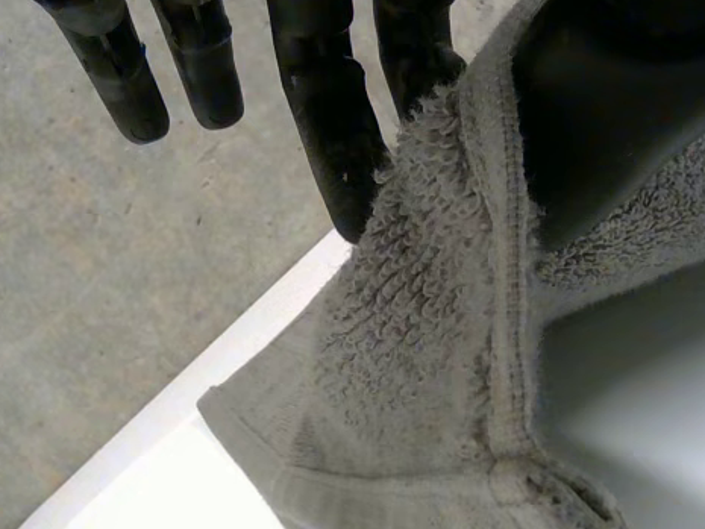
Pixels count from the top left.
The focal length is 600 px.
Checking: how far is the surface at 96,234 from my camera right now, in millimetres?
583 millimetres, roughly.
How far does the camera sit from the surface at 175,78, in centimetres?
Looks like 59.5 centimetres.
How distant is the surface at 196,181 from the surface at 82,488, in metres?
They're about 0.306 metres apart.
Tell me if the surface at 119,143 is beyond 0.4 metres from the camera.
Yep.
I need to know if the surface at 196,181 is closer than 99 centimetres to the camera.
Yep.
